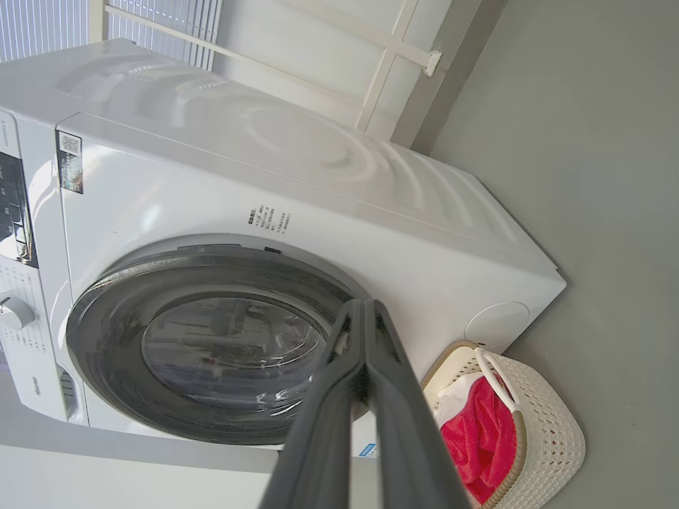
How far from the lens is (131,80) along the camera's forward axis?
22.48 inches

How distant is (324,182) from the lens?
0.53 metres

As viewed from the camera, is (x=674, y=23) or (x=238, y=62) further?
(x=238, y=62)

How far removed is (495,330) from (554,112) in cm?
49.1

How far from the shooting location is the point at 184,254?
426mm

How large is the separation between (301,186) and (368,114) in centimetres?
98.6

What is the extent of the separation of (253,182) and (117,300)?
229 mm

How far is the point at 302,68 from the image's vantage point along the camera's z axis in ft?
4.26

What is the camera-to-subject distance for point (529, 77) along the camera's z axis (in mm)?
852

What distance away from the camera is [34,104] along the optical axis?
0.41 m

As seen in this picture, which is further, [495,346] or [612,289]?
[495,346]

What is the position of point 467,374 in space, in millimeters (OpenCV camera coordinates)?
(211, 201, 561)

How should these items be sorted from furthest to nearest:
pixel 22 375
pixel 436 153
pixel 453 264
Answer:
1. pixel 436 153
2. pixel 22 375
3. pixel 453 264

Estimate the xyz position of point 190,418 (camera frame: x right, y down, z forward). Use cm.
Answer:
(-28.3, 31.2, 64.2)

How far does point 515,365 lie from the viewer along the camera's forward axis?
0.51 m

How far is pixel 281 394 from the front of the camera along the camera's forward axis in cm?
66.6

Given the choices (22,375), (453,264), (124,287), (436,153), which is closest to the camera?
(124,287)

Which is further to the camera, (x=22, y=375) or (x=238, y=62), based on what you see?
(x=238, y=62)

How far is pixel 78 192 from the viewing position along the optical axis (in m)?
0.42

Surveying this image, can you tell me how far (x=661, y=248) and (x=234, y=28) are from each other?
4.330 ft

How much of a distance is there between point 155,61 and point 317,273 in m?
0.57

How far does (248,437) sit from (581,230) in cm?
72.2

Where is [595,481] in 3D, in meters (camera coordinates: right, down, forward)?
(0.361, 0.319, 0.443)
